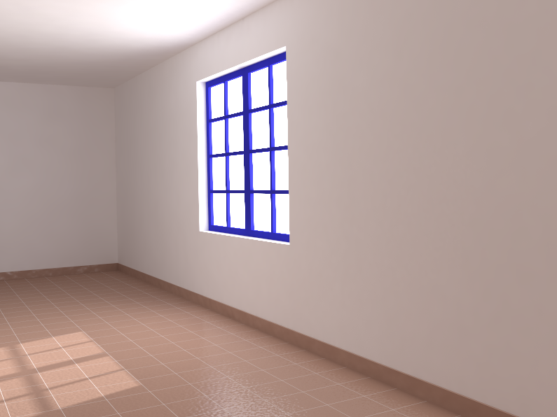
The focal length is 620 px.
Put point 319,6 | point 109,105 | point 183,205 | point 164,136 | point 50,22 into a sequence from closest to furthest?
point 319,6, point 50,22, point 183,205, point 164,136, point 109,105

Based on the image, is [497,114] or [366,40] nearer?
[497,114]

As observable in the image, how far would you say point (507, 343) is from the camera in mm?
2800

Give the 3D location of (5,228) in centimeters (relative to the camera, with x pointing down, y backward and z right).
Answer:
(25, -791, -344)

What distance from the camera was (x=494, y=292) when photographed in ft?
9.36

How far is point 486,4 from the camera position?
2.82 m

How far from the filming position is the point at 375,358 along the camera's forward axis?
3.65 meters

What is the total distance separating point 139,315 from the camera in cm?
560

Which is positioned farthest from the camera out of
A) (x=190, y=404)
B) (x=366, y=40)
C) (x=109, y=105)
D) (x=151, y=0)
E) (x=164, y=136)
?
(x=109, y=105)

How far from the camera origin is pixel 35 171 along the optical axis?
26.5 ft

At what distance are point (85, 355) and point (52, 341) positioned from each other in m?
0.58

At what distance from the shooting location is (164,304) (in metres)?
6.06

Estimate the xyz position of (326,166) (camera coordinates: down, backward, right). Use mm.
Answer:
(-276, -4030, 310)

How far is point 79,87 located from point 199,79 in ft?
10.2

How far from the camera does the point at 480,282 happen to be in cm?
292

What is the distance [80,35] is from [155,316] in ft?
8.44

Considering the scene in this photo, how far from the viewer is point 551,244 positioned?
257 centimetres

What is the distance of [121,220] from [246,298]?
3780 mm

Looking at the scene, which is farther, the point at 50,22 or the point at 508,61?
the point at 50,22

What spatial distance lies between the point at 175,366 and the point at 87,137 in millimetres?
5149

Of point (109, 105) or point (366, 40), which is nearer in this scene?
point (366, 40)

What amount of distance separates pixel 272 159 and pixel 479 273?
230 cm

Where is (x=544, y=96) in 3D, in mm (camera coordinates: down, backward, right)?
(-469, -2571, 1117)
